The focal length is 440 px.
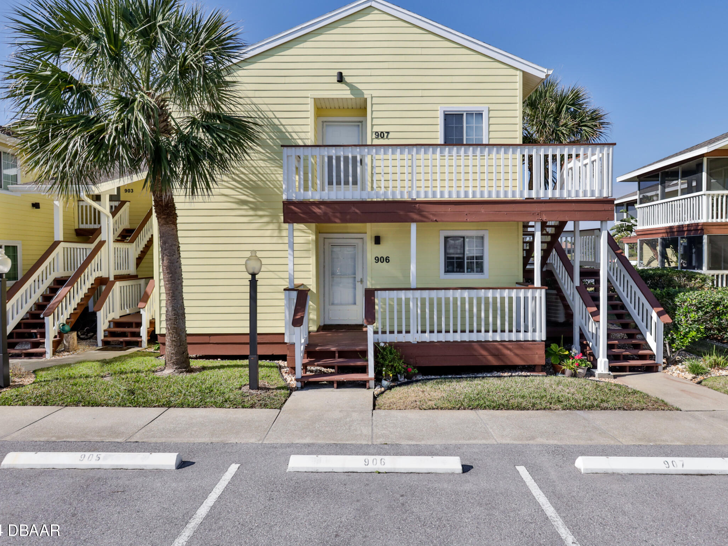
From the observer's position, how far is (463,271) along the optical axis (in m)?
9.77

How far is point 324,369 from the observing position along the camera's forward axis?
8498 mm

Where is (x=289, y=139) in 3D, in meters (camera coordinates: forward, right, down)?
(9.63, -1.64, -2.92)

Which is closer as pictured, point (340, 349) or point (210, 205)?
point (340, 349)

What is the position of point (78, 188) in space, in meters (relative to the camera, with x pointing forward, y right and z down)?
(7.55, -4.81, -1.43)

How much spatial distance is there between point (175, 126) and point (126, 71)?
110 cm

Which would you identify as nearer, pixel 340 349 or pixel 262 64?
pixel 340 349

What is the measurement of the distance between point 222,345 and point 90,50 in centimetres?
589

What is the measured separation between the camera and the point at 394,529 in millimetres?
3626

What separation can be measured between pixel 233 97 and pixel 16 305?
7.60 meters

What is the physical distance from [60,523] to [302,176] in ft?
20.0

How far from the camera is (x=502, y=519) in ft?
12.3

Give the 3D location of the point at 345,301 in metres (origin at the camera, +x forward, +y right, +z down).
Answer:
(10.47, -0.43, 0.69)

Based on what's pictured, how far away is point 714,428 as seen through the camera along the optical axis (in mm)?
5645

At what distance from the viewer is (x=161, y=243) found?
26.3 ft

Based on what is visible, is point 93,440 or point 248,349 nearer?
point 93,440

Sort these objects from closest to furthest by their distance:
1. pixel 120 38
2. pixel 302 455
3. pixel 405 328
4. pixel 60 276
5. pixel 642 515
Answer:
pixel 642 515 < pixel 302 455 < pixel 120 38 < pixel 405 328 < pixel 60 276

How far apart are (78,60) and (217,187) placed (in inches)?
128

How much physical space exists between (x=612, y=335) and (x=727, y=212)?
831 cm

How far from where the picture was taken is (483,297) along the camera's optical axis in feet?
27.1

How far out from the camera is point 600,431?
561 cm

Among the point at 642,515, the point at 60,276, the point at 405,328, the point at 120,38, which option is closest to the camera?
the point at 642,515

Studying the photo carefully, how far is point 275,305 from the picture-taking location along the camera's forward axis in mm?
9691
